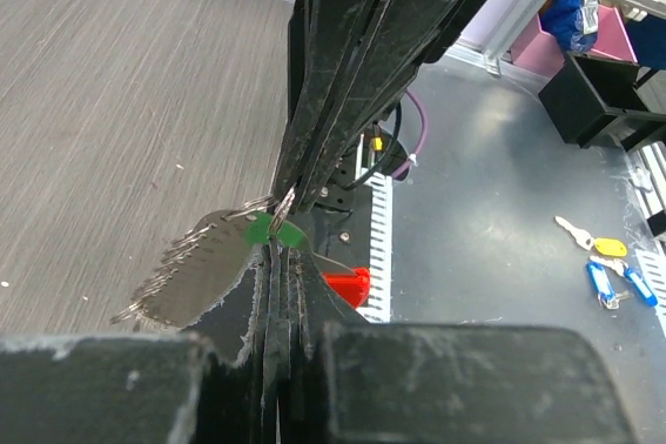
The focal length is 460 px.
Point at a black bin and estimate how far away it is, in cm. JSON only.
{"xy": [591, 101], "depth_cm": 62.1}
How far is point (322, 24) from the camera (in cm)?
12.6
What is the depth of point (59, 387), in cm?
3.2
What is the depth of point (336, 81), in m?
0.133
